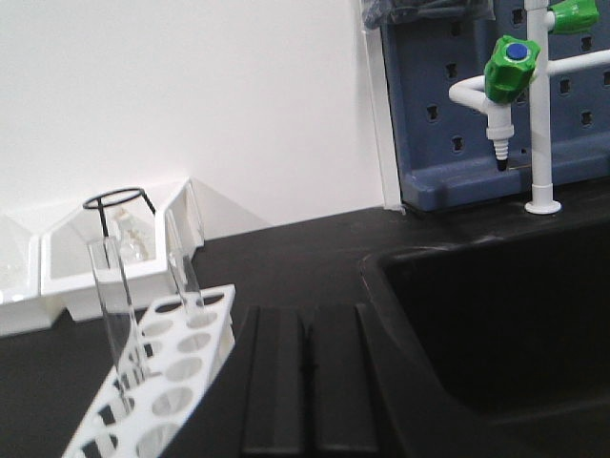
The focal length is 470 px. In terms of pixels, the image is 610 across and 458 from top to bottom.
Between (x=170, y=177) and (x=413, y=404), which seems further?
(x=170, y=177)

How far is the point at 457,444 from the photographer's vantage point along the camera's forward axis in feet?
0.215

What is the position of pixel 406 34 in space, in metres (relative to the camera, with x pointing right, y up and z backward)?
(0.148, 0.263, -0.696)

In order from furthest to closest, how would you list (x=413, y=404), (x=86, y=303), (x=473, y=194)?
(x=473, y=194) → (x=86, y=303) → (x=413, y=404)

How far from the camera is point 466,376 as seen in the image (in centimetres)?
65.1

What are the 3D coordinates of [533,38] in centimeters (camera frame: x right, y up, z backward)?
(27.6, 21.3, -57.7)

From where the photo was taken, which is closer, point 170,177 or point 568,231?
point 568,231

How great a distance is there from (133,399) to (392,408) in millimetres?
245

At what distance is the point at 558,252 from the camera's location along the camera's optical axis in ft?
1.990

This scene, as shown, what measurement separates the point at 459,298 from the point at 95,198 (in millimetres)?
518

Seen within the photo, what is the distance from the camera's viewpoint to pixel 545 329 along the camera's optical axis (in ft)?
2.090

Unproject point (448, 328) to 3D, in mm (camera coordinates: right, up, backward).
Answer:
(189, -151, -629)

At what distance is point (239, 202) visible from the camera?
792 millimetres

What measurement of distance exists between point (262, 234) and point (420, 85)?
1.115ft

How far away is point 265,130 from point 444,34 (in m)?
0.303

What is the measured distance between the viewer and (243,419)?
0.246 ft

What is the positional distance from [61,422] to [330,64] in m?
0.577

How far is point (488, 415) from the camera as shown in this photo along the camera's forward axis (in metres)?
0.666

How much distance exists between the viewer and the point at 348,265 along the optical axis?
0.609 metres

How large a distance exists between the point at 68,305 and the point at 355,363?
23.44 inches

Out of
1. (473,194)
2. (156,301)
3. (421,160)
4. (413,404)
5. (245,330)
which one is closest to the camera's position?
(413,404)

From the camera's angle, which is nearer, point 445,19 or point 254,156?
point 445,19

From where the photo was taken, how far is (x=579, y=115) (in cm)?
75.3
